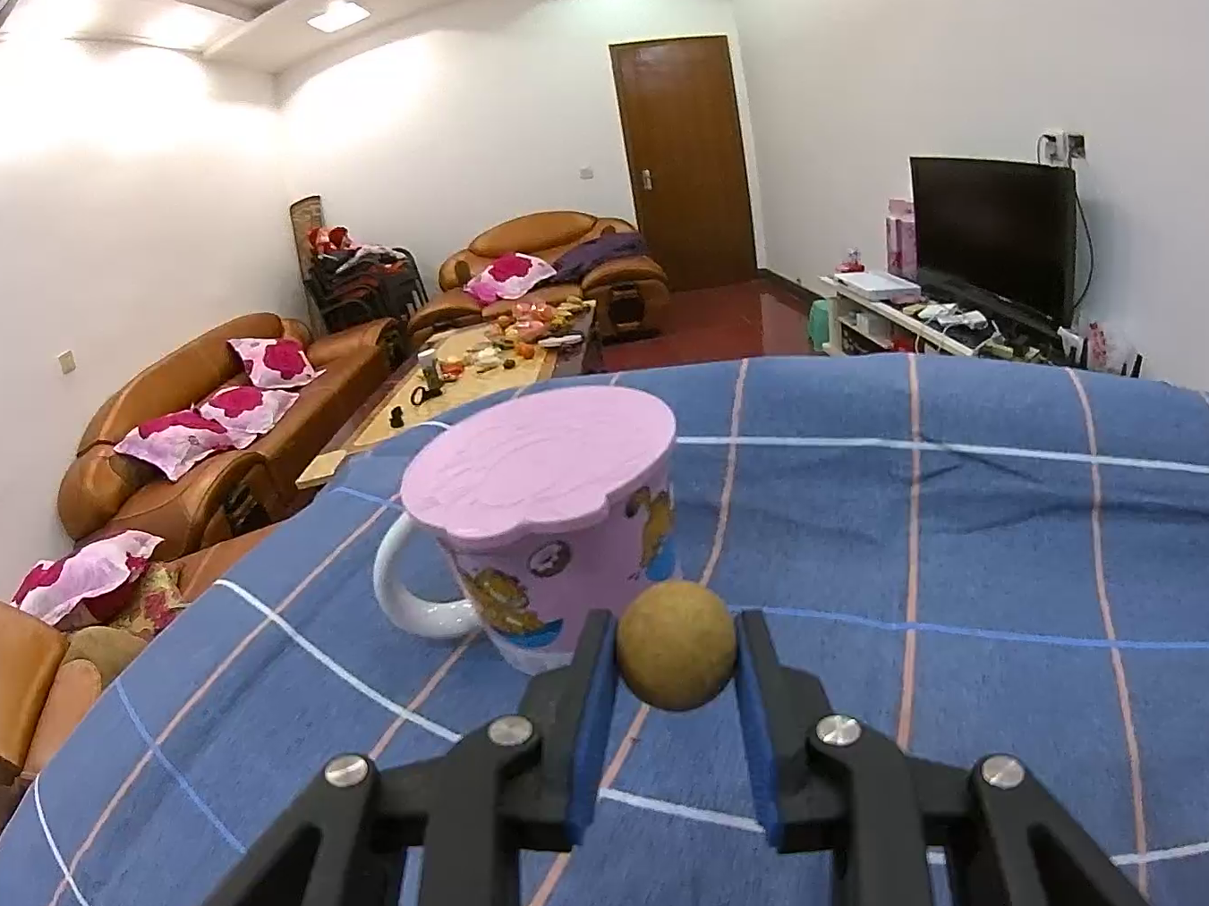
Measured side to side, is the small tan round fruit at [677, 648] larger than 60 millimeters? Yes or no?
no
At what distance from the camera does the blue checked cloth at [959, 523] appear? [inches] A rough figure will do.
Approximately 9 inches.
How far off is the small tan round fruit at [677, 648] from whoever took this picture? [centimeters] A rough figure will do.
Approximately 10 centimeters.
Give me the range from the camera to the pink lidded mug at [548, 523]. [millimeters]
It's 151 millimeters away.
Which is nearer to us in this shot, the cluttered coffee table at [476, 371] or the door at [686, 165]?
The cluttered coffee table, by the look of it.
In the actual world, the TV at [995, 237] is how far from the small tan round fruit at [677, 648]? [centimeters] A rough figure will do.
Just about 176 centimeters.
